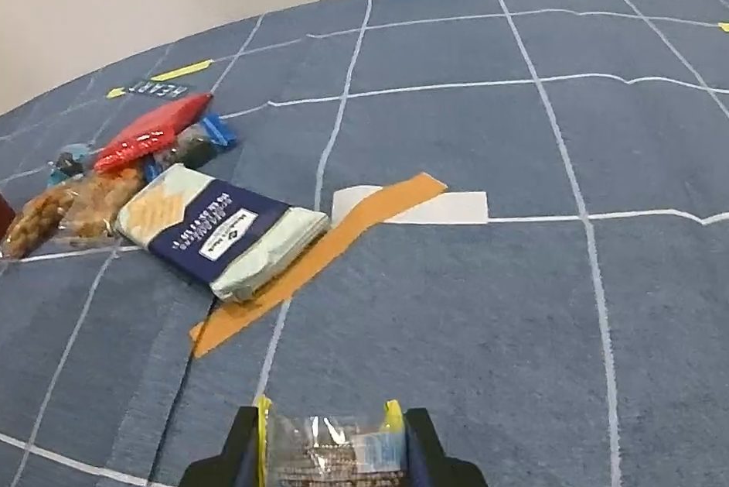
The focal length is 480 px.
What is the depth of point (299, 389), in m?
0.17
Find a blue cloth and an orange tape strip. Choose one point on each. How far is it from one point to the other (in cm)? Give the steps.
Blue cloth: at (697, 319), depth ~ 13.9 cm
Orange tape strip: at (418, 190), depth ~ 22.1 cm
Gap in the image plane ~ 11.2 cm
Depth gap = 22.1 - 13.9 = 8.2 cm
Total distance = sqrt(gap in the image plane**2 + depth gap**2) = sqrt(11.2**2 + 8.2**2) = 13.9 cm
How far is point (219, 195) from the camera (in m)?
0.23
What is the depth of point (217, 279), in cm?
19.8
